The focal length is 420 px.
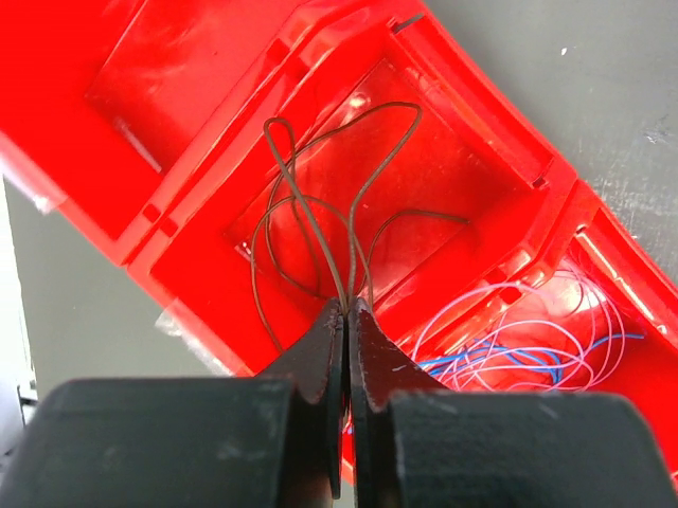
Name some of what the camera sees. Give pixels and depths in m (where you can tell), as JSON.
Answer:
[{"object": "dark cable", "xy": [308, 213]}, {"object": "red tray", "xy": [201, 96], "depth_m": 0.245}]

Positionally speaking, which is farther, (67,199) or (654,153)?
(654,153)

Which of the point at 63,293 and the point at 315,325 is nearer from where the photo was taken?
the point at 315,325

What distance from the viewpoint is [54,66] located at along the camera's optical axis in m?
0.219

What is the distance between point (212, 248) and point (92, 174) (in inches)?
2.82

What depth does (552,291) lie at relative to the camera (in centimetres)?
23.9

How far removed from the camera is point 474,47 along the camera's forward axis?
0.214 meters

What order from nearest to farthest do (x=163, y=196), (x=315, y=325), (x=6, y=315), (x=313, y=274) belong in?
1. (x=315, y=325)
2. (x=163, y=196)
3. (x=313, y=274)
4. (x=6, y=315)

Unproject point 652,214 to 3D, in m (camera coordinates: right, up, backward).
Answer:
(0.166, 0.022, -0.221)

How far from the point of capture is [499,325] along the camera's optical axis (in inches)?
9.62

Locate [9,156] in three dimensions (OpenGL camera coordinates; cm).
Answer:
(-15.2, 4.5, -18.6)

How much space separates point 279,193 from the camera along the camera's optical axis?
251mm

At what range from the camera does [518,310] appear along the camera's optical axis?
0.247 m

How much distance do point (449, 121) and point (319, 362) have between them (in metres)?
0.172

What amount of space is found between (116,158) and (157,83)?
0.053m

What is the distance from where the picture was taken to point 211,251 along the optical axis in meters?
0.239

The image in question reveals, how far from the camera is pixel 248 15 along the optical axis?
229mm

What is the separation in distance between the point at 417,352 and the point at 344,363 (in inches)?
3.70
